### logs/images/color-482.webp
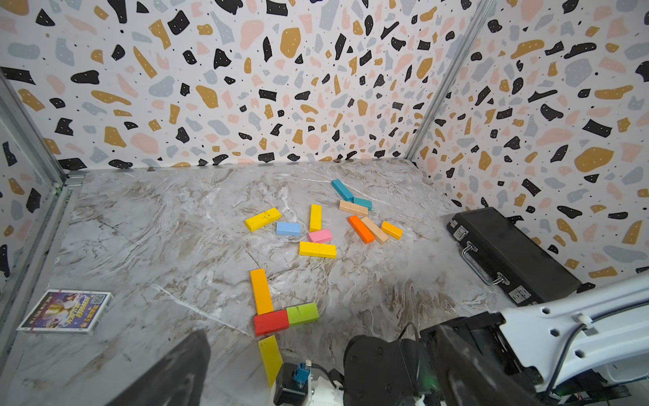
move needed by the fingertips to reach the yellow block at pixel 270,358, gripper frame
Left 8 centimetres, down 28 centimetres, forward 17 centimetres

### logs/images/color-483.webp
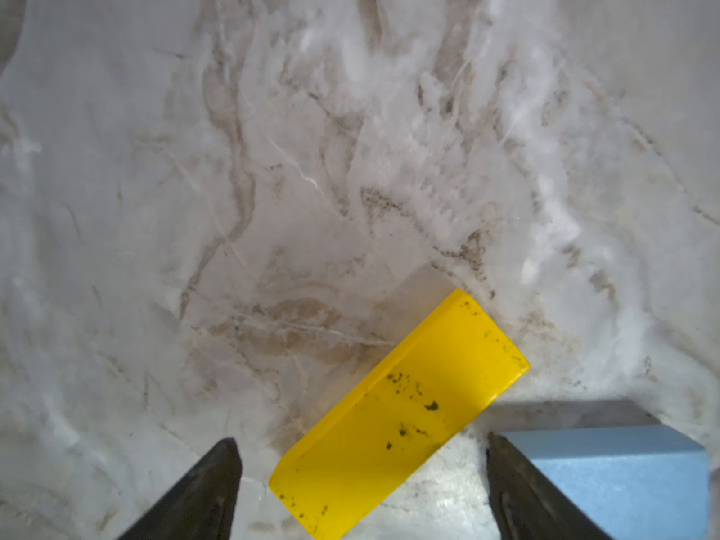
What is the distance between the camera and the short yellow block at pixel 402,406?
10 centimetres

